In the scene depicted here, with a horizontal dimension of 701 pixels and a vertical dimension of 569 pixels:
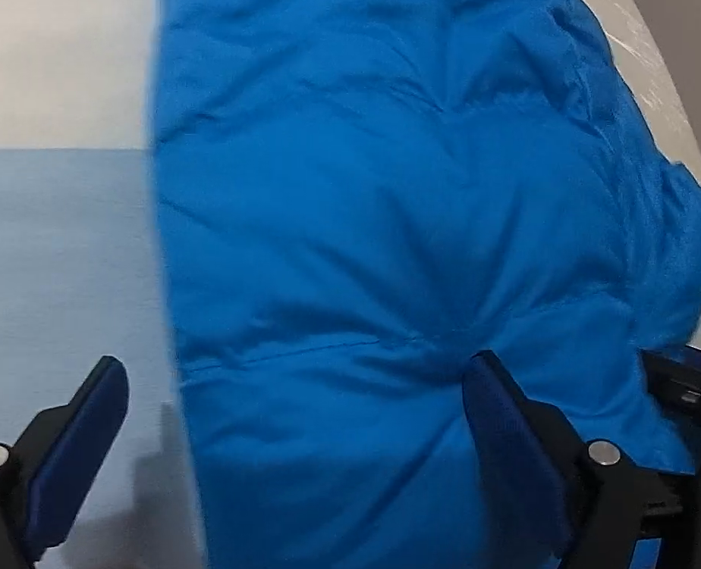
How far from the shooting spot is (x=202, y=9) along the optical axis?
0.14 meters

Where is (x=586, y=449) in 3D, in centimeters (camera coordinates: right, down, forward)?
(4.6, 3.3, 7.8)

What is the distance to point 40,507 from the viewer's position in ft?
0.20

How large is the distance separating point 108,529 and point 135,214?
12.0 cm

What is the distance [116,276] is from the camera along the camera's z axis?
15.1 centimetres

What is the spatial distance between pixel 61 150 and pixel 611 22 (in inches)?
21.62

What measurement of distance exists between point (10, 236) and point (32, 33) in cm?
9.0

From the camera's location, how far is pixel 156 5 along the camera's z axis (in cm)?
16.7

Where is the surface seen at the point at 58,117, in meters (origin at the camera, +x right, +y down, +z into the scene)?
(-0.111, -0.062, 0.144)

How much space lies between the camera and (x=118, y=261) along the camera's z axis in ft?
0.50

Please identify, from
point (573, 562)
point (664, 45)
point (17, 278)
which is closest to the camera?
point (573, 562)

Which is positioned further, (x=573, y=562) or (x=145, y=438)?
(x=145, y=438)

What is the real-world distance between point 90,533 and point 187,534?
37 millimetres

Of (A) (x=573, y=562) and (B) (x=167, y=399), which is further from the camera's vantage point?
(B) (x=167, y=399)

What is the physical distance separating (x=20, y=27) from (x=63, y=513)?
18.6 centimetres

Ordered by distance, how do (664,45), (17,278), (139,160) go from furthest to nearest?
1. (664,45)
2. (139,160)
3. (17,278)

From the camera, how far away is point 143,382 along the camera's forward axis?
5.97 inches

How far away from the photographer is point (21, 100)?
13.6 cm

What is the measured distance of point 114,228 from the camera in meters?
0.15

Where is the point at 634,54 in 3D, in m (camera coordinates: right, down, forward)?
(0.346, -0.253, 0.423)

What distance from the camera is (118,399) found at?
0.337 feet

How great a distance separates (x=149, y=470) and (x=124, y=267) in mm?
75
